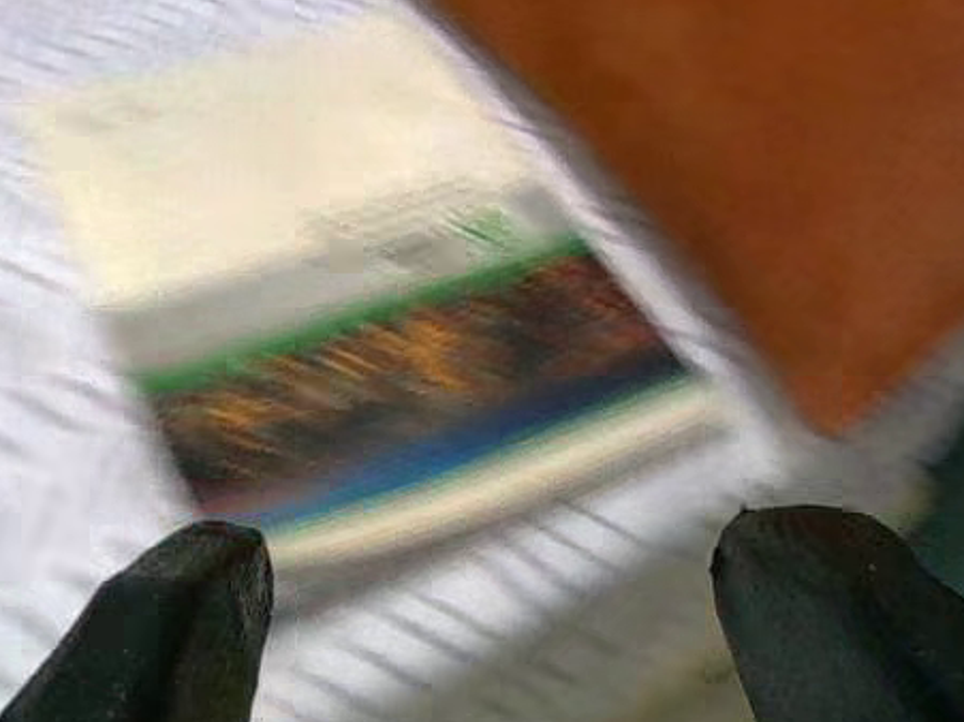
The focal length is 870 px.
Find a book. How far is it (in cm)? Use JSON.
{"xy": [377, 340], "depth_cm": 32.9}
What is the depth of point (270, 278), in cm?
34.1
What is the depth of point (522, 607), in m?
0.30
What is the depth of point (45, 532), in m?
0.28
